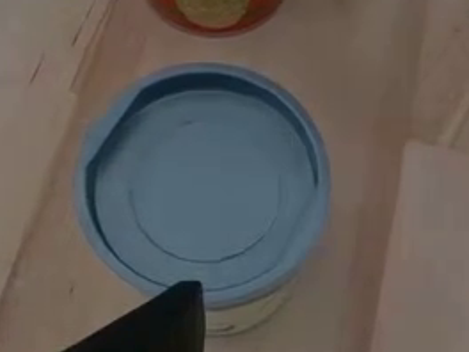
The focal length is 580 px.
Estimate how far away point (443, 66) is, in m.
0.263
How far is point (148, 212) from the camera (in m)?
0.152
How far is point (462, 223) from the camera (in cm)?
24.1
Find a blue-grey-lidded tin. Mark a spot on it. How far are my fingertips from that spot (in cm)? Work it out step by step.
Where the fingertips would meet: pixel (362, 316), depth ≈ 11.0 cm
Blue-grey-lidded tin: pixel (203, 194), depth ≈ 15.5 cm
Forward = object depth − fingertip depth = 15.5 − 11.0 = 4.5 cm
Right of the fingertips ≈ -3.9 cm
Down from the fingertips ≈ -2.5 cm
Total distance = √(forward² + right² + down²) = √(4.5² + (-3.9)² + (-2.5)²) = 6.5 cm
